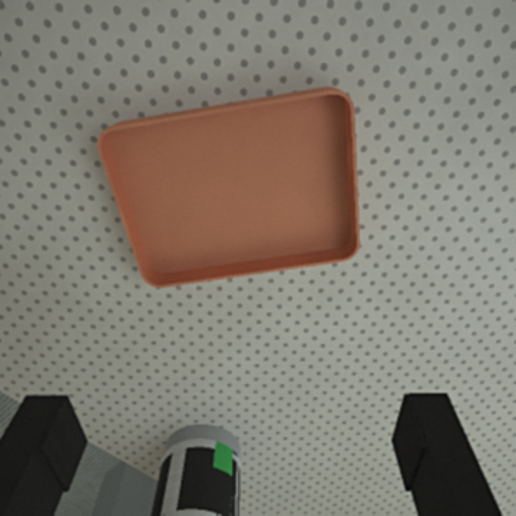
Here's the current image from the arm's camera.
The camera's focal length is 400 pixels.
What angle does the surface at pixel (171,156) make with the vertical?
90 deg
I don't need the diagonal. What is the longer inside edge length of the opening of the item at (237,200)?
138 millimetres
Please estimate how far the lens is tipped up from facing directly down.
28 deg
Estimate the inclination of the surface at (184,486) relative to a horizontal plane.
90 deg
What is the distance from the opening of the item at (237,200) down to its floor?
16 millimetres
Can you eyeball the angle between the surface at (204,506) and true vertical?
0 deg
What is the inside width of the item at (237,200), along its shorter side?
100 millimetres
